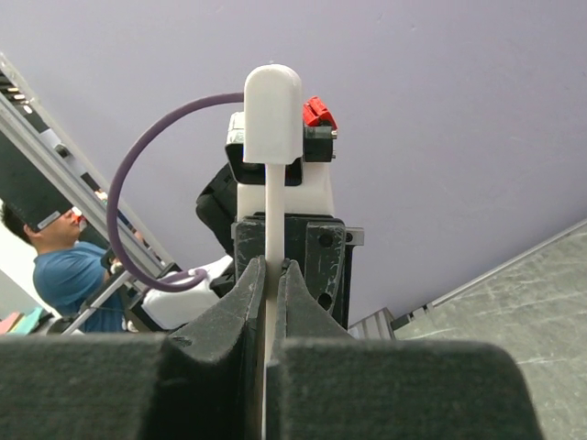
the surface at <214, 148> depth (inches): 27.0
the surface at <394, 174> depth value (inches): 26.8
the surface at <561, 328> depth value (inches): 20.7
depth of the surface at <343, 236> (inches): 8.6
the surface at <233, 420> observed depth (inches): 2.4
true distance the surface at <7, 111> to the surface at <343, 236> (inches): 27.6
the surface at <7, 111> distance from lens (inches): 26.1
camera-to-surface at <77, 27> distance (inches): 24.1
